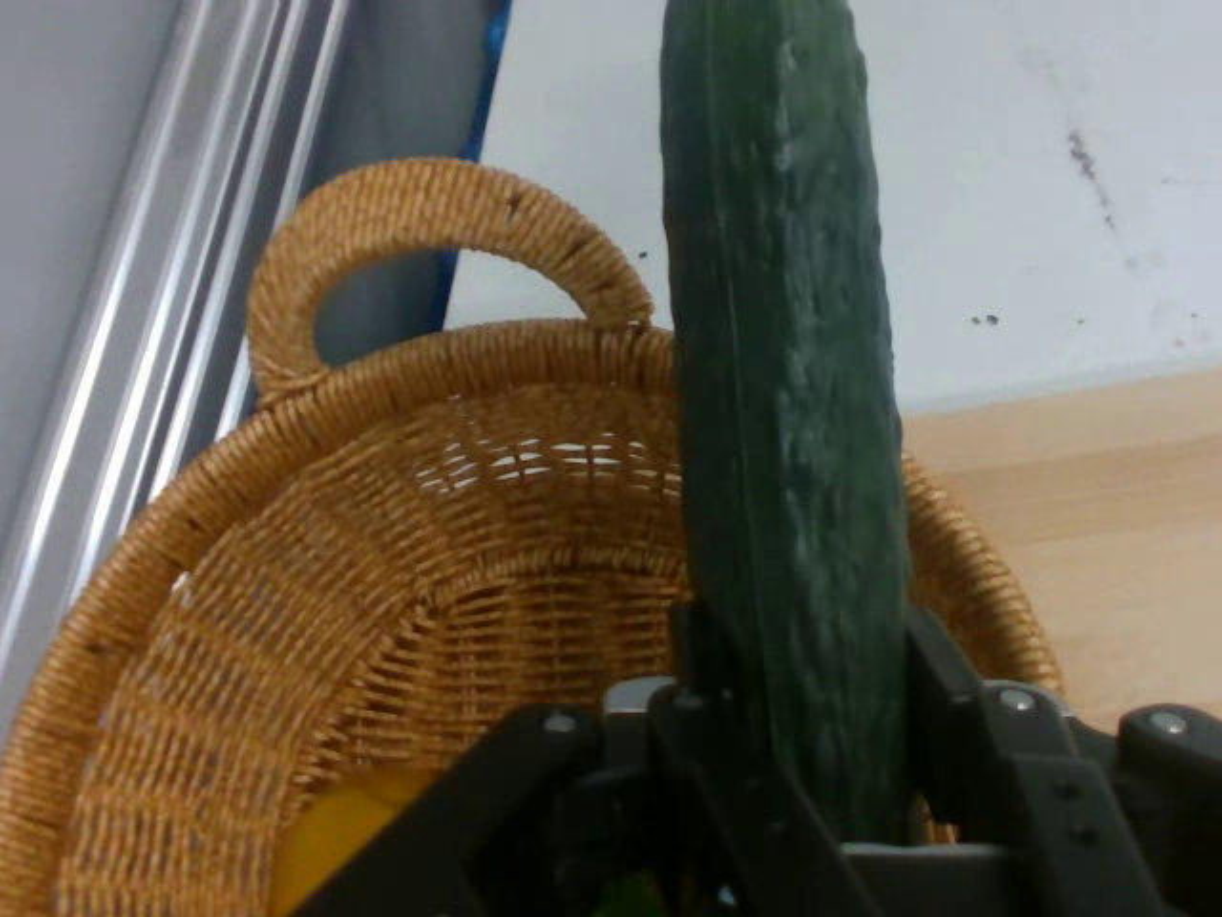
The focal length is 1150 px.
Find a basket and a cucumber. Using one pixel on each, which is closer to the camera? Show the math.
Basket: pixel (440, 213), depth ≈ 27.3 cm
Cucumber: pixel (785, 423), depth ≈ 15.1 cm
Compare the depths: 15.1 < 27.3
Answer: cucumber
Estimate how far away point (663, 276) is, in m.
0.399
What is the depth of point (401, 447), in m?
0.329
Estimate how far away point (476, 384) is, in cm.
31.4
